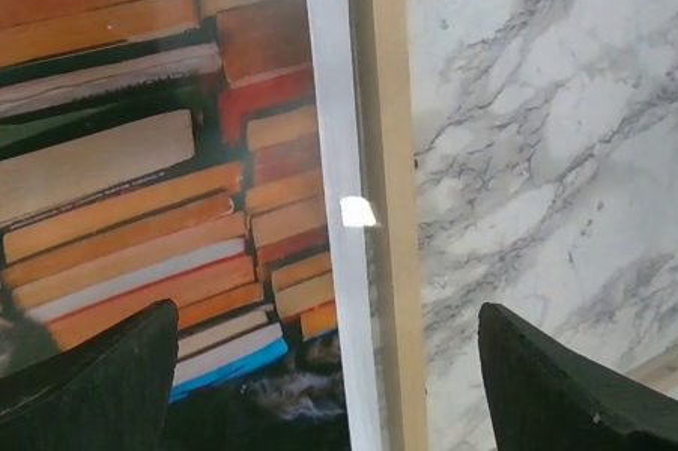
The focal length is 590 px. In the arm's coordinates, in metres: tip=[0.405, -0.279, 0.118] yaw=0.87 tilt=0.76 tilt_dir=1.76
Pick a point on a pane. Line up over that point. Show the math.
Pane: pixel (587, 105)
Where the gripper would land: (208, 225)
Error right in the image ≈ 0.212 m
Error up in the image ≈ 0.036 m
Image right, in the arm's axes = (cos(yaw), sin(yaw)) = (cos(0.87), sin(0.87)) = (0.645, 0.764)
Image up, in the arm's axes = (-sin(yaw), cos(yaw)) = (-0.764, 0.645)
Move = error right * image right + error up * image up = 0.212 * (0.645, 0.764) + 0.036 * (-0.764, 0.645) = (0.109, 0.185) m
Target = tip + move = (0.405, -0.279) + (0.109, 0.185) = (0.514, -0.094) m
Distance to move = sqrt(0.109^2 + 0.185^2) = 0.215 m
Lined up before the move (within 0.02 m)? 0.215 >= 0.02, so no
